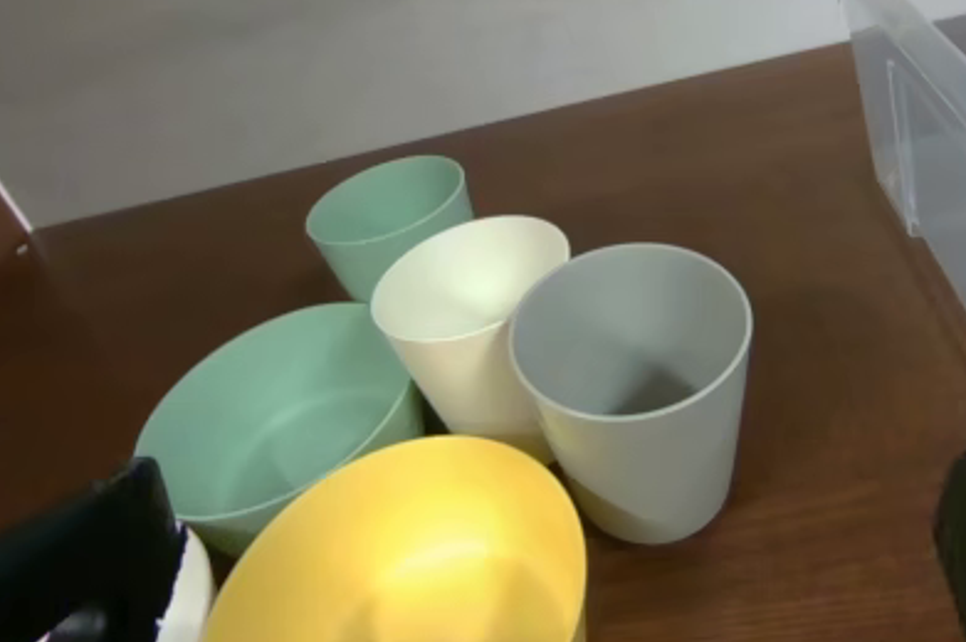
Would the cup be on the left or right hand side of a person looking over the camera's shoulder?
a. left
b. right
b

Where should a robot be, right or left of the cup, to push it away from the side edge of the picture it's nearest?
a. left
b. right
b

